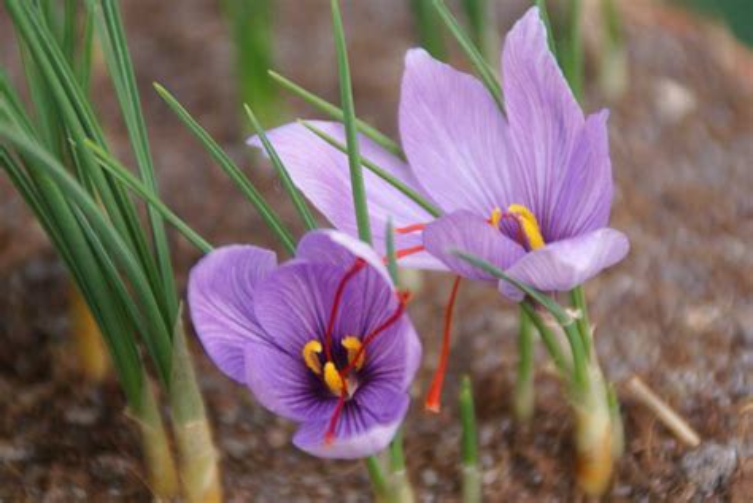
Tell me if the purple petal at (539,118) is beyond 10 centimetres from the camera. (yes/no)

yes

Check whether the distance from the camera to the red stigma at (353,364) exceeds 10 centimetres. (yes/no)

yes

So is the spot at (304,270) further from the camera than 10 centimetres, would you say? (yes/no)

yes

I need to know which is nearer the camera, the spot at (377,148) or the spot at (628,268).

the spot at (377,148)

